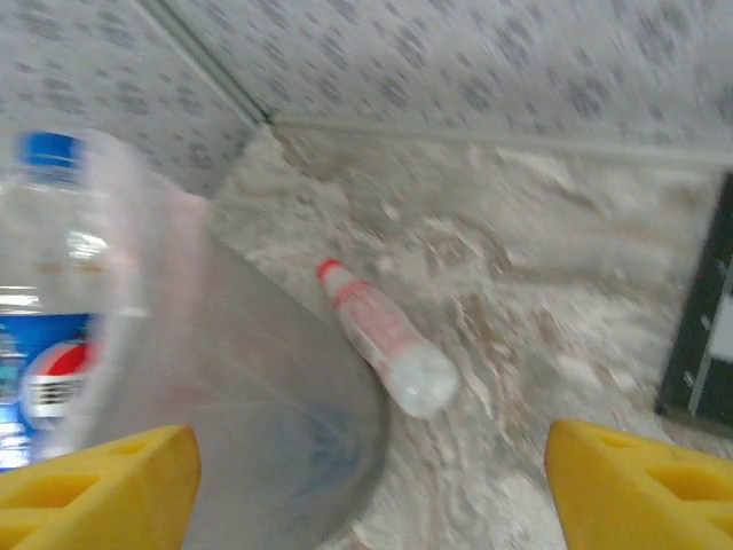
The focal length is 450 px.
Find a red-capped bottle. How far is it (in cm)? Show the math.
Pixel: (384, 338)
Edges: (361, 356), (404, 314)
Apparent span = sqrt((404 - 361)^2 + (356 - 314)^2) = 60 px
Actual span ≈ 5.2 cm
Distance from the camera = focal length * actual span / apparent span = 450 * 5.2 / 60 = 39.0 cm
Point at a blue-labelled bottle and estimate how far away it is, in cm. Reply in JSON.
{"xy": [46, 332], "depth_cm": 21.6}
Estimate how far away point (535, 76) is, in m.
0.423
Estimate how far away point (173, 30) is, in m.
0.642
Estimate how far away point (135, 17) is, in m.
0.612
